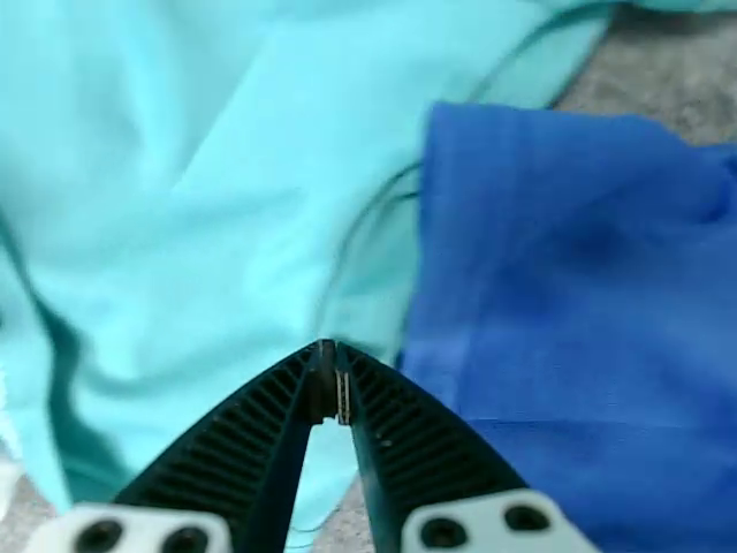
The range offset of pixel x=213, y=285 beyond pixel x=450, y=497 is 5.2 cm.
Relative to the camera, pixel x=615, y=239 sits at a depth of 12.4 cm.
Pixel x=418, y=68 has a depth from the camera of 11.4 cm.
